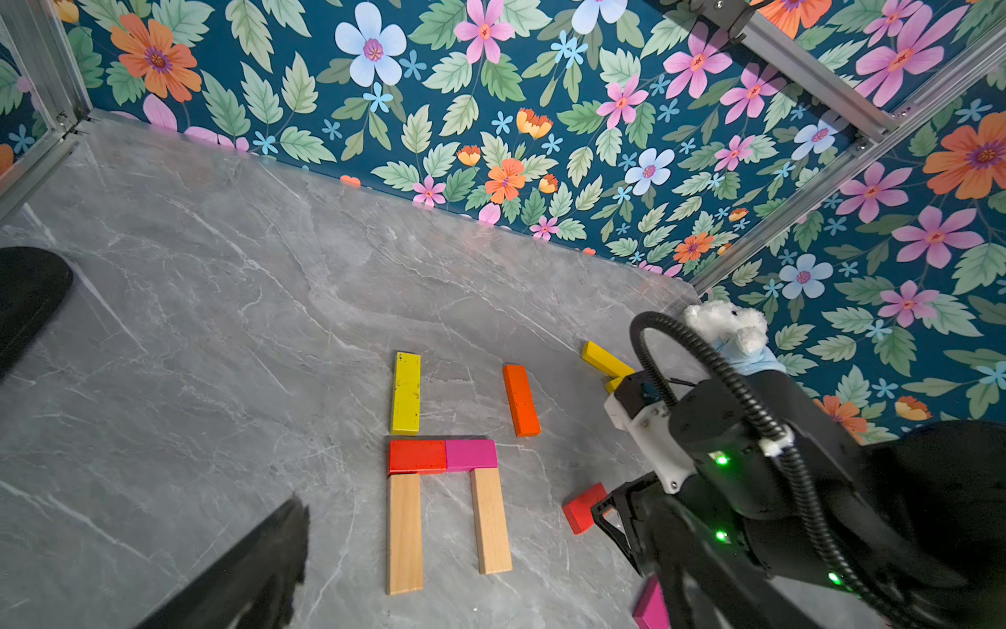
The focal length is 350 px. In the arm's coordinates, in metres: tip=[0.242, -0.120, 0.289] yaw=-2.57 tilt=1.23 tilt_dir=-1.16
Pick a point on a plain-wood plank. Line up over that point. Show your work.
Plain-wood plank: pixel (404, 533)
Going straight down, the gripper lands at: (347, 605)
Error right in the image: about 0.036 m
Error up in the image: about 0.049 m
Image right, in the arm's axes = (cos(yaw), sin(yaw)) = (cos(-2.57), sin(-2.57)) = (-0.841, -0.541)
Image up, in the arm's axes = (-sin(yaw), cos(yaw)) = (0.541, -0.841)
Move = error right * image right + error up * image up = 0.036 * (-0.841, -0.541) + 0.049 * (0.541, -0.841) = (-0.004, -0.061) m
New position = tip + move = (0.242, -0.120) + (-0.004, -0.061) = (0.238, -0.181) m
Length of the move = sqrt((-0.004)^2 + (-0.061)^2) = 0.061 m
Already lined up (within 0.02 m)? 0.061 >= 0.02, so no
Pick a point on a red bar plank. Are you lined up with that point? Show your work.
Red bar plank: pixel (416, 457)
Going straight down, the gripper lands at: (347, 605)
Error right in the image: about 0.038 m
Error up in the image: about 0.113 m
Image right, in the arm's axes = (cos(yaw), sin(yaw)) = (cos(-2.57), sin(-2.57)) = (-0.841, -0.541)
Image up, in the arm's axes = (-sin(yaw), cos(yaw)) = (0.541, -0.841)
Move = error right * image right + error up * image up = 0.038 * (-0.841, -0.541) + 0.113 * (0.541, -0.841) = (0.029, -0.116) m
New position = tip + move = (0.242, -0.120) + (0.029, -0.116) = (0.271, -0.236) m
Length of the move = sqrt(0.029^2 + (-0.116)^2) = 0.120 m
Lined up (within 0.02 m)? 0.120 >= 0.02, so no
